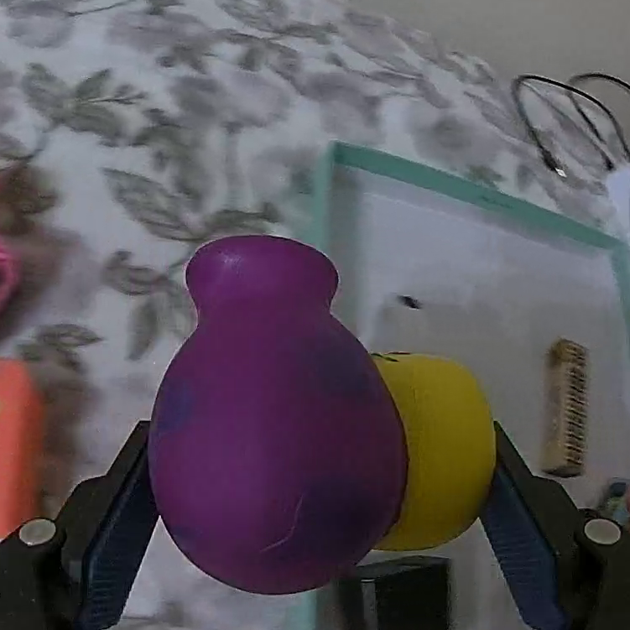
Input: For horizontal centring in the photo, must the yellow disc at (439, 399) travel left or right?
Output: Left
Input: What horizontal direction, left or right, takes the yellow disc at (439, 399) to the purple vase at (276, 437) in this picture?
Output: Left
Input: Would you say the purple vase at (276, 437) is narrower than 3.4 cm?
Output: No
